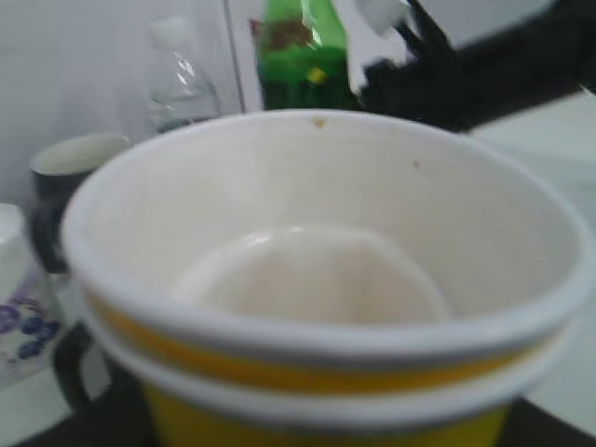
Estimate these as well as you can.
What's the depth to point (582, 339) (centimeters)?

25

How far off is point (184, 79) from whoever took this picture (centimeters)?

40

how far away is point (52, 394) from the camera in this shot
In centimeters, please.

26

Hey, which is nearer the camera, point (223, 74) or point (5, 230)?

point (5, 230)

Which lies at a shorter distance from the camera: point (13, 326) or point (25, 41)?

point (13, 326)

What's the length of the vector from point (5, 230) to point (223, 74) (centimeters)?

33

